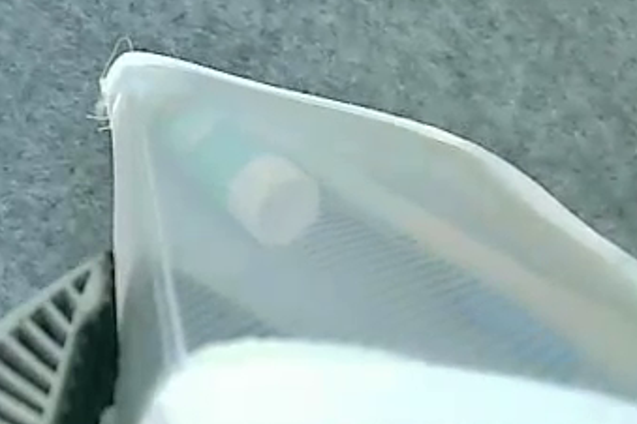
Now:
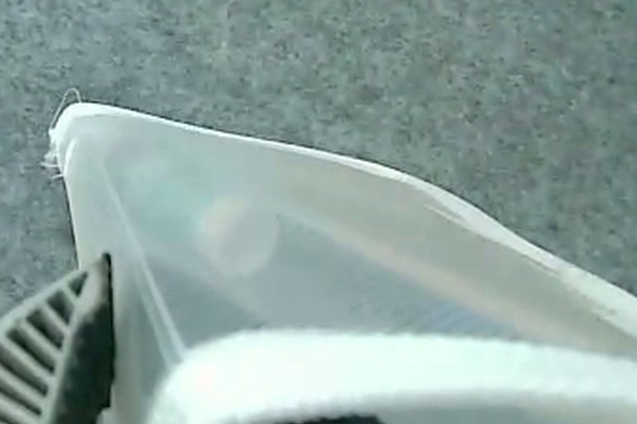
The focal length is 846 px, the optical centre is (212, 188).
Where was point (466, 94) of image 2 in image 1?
out of view
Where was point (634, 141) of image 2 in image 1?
out of view
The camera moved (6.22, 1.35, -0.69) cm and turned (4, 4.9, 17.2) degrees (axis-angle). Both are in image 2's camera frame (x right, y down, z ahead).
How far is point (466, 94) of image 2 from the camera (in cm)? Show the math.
In image 1: out of view, so can't triangulate
Depth: about 29.4 cm
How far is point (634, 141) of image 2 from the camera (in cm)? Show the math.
In image 1: out of view, so can't triangulate
Depth: about 29.3 cm
